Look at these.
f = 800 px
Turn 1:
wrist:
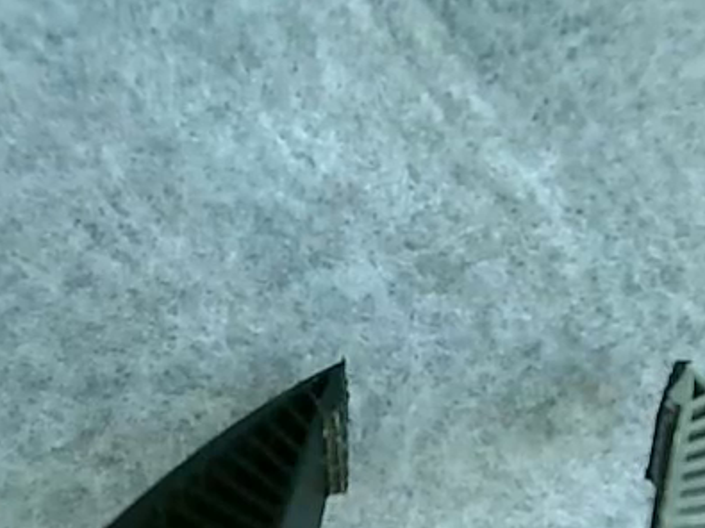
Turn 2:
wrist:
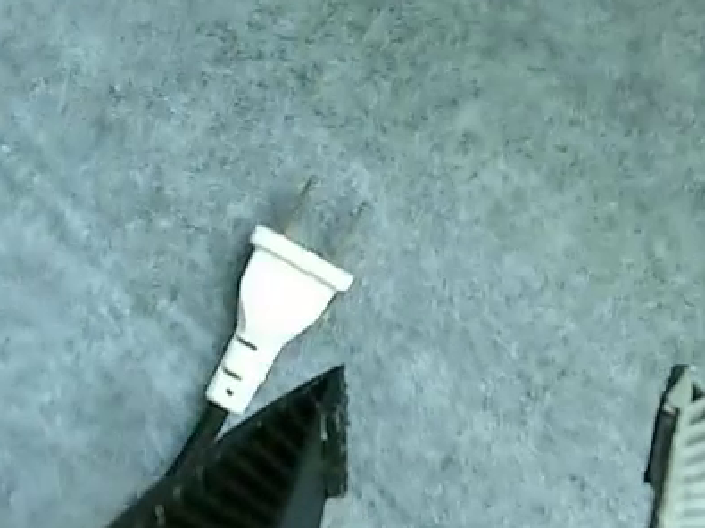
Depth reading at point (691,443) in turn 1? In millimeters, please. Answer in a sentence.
From the lens, point (691,443) in turn 1 is about 101 millimeters away.
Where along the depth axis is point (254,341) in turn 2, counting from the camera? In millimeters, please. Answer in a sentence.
The distance from the camera to point (254,341) in turn 2 is 174 millimeters.
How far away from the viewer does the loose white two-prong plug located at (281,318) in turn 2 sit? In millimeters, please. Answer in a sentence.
The depth of the loose white two-prong plug located at (281,318) in turn 2 is 174 millimeters.
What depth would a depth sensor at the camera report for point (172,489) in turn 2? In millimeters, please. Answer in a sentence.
In camera coordinates, point (172,489) in turn 2 has a depth of 100 millimeters.
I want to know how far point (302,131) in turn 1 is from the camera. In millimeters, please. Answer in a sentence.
The picture puts point (302,131) in turn 1 at a depth of 115 millimeters.
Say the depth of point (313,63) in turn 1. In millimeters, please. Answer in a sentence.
The range from the camera to point (313,63) in turn 1 is 111 millimeters.
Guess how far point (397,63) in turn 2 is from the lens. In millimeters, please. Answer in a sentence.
Relative to the camera, point (397,63) in turn 2 sits at a depth of 187 millimeters.
